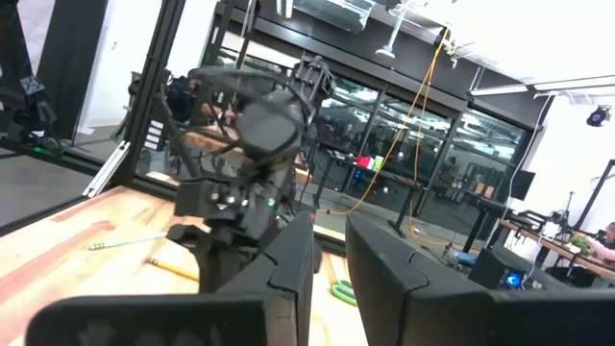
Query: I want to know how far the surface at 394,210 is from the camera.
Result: 4636 mm
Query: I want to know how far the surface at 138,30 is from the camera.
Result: 3421 mm
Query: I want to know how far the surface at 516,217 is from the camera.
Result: 3539 mm
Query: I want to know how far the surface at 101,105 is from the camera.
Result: 3242 mm
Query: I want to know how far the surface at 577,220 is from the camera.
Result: 3571 mm
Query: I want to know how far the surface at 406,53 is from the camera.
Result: 4283 mm
